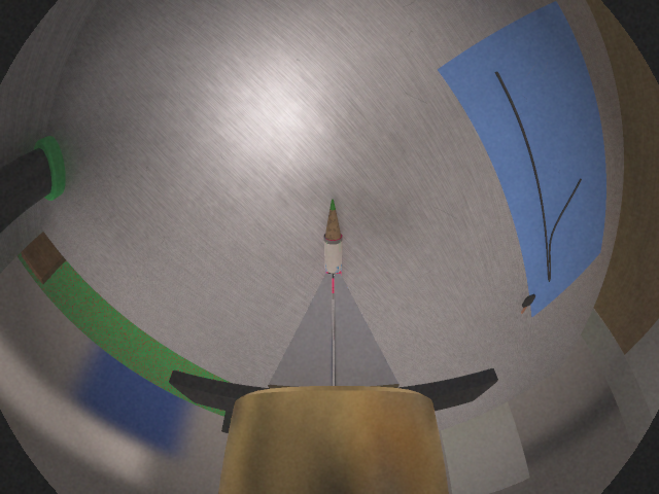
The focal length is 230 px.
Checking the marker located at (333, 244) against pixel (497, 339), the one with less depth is the marker located at (333, 244).
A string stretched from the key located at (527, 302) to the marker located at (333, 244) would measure 34.3 cm.
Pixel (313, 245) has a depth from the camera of 20.4 cm.
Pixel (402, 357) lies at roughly 32.8 cm from the camera.
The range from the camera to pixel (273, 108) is 13.9 cm.
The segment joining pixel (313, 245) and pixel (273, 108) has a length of 12.0 cm.
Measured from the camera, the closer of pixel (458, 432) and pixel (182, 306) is pixel (182, 306).
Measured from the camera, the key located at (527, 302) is 26.6 cm away.
